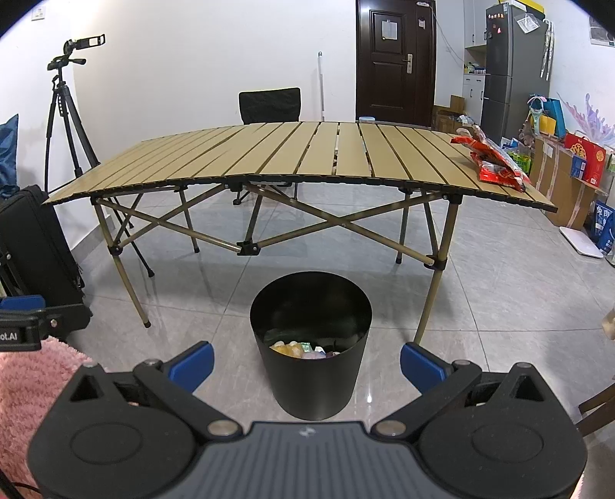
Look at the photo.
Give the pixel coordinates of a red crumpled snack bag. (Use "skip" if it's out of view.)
column 496, row 161
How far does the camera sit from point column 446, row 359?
~0.707 m
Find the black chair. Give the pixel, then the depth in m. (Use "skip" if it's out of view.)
column 269, row 106, 1.397 m
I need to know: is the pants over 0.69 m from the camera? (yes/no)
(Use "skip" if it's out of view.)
skip
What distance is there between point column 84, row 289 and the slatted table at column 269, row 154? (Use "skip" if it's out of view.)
~1.071 m
